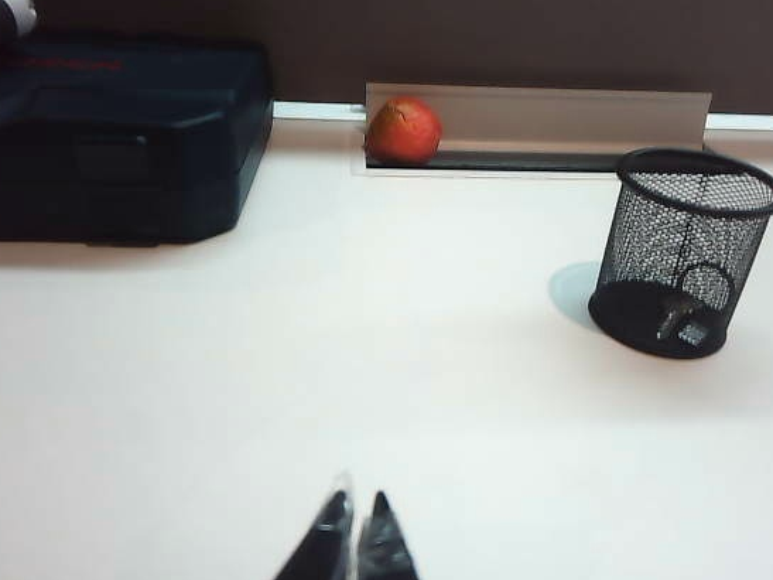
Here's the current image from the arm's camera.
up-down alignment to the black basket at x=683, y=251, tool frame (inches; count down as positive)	3.4
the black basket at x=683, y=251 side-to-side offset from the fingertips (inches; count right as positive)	5.9
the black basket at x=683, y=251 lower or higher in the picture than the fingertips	higher
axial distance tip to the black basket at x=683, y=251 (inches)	9.6
